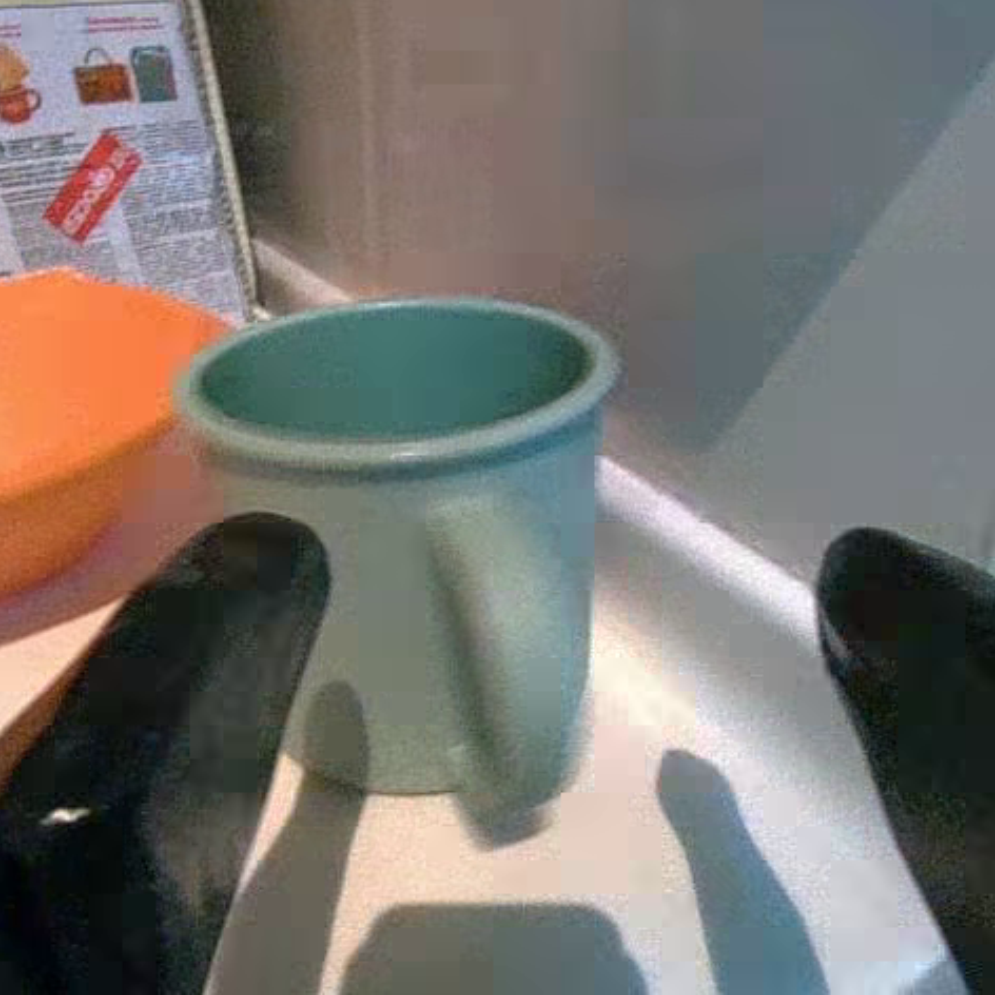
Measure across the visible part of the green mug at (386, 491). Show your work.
True size ~ 10.6 cm
Edges: (355, 784), (406, 302)
Size in the image = sqrt((406 - 355)**2 + (784 - 302)**2) = 485 px
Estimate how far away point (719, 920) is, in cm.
15.0
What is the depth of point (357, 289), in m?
0.369
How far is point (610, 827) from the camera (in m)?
0.167
